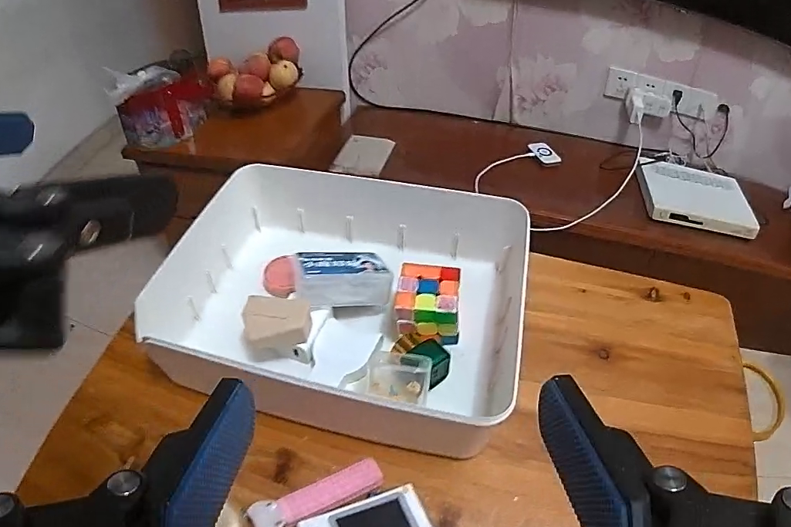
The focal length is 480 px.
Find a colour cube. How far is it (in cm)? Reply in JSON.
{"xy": [427, 292], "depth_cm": 41.7}
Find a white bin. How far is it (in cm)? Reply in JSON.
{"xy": [268, 212], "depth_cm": 54.4}
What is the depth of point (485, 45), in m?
1.20
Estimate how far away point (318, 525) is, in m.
0.30
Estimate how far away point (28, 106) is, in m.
1.57
